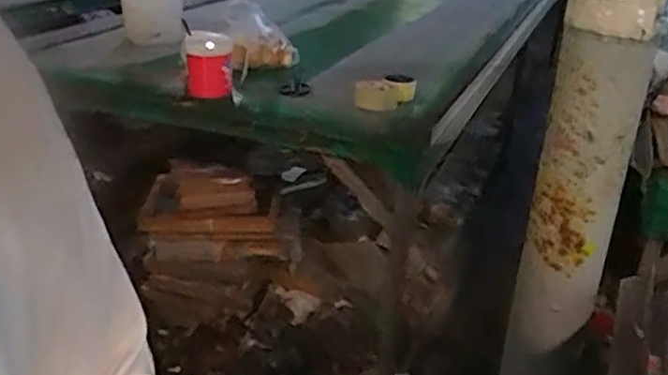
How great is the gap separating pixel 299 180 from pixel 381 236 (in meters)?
0.433

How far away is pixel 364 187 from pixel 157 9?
34.84 inches

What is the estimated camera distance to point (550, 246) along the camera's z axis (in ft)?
3.007

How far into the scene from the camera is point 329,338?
214.2cm

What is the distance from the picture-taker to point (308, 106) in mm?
1640

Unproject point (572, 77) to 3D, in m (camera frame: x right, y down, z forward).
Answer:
(0.295, -0.136, 0.812)

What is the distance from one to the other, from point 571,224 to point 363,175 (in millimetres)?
719

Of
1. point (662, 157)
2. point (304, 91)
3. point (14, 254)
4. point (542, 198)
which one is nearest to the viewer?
point (14, 254)

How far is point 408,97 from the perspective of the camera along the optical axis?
1.601 meters

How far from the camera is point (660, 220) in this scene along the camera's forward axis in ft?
4.781

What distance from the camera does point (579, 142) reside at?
0.840m

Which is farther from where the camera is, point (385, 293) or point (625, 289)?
point (385, 293)

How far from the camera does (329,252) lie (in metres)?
2.300

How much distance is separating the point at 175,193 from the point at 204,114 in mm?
467

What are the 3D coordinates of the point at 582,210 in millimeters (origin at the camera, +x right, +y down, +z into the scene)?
(327, 30, 867)

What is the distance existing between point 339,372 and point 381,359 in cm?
13.7

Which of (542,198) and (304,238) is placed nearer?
(542,198)

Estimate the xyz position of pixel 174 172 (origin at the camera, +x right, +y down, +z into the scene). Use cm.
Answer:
(-48.4, -4.7, 205.4)

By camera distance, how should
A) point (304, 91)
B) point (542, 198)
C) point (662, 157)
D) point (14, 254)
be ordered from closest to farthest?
point (14, 254)
point (542, 198)
point (662, 157)
point (304, 91)

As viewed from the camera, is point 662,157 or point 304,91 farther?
point 304,91

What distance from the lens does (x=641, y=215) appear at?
1488mm

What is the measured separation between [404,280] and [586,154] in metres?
1.527

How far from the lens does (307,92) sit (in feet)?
5.449
